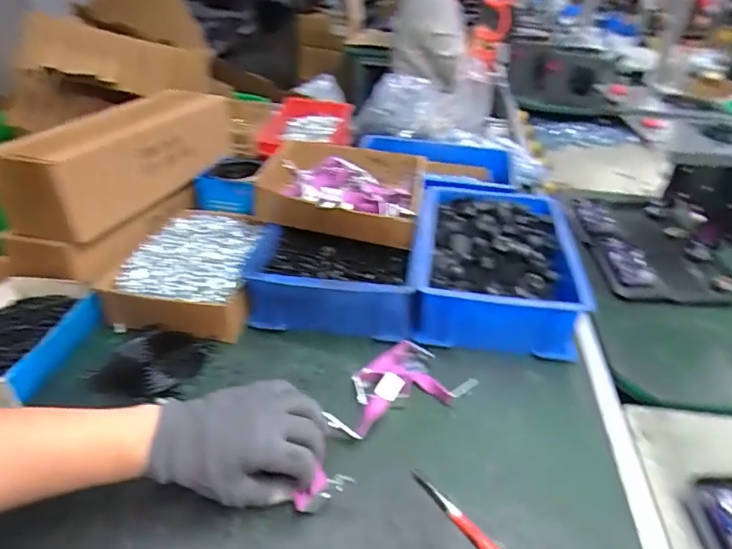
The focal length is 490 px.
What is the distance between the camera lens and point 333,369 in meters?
0.558

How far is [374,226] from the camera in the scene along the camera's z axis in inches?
25.16

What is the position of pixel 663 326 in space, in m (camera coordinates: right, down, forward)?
(0.394, 0.069, 0.620)

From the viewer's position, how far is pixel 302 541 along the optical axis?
40.4 cm

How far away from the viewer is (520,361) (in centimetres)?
56.9

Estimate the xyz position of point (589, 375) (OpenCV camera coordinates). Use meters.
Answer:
(0.254, 0.114, 0.540)

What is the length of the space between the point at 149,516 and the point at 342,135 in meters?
0.733

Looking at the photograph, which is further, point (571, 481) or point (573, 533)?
point (571, 481)

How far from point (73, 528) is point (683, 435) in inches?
22.33

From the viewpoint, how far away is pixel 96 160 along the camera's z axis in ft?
2.156

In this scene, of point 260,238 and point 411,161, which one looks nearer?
point 260,238

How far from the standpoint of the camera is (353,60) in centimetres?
241.1

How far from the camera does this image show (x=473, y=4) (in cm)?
200.4

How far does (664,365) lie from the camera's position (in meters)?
0.567

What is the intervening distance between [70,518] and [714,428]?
60.8cm

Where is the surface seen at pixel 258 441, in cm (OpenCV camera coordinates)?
(-8.4, 13.1, 40.0)

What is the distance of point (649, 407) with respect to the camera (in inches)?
20.72

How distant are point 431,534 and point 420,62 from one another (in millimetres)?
1694

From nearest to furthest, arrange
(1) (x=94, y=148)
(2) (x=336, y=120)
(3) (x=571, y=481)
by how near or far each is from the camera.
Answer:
(3) (x=571, y=481)
(1) (x=94, y=148)
(2) (x=336, y=120)

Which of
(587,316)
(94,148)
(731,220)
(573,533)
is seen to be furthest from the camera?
(731,220)

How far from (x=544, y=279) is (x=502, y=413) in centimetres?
21.0

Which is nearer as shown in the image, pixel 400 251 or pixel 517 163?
pixel 400 251

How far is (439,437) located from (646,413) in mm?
238
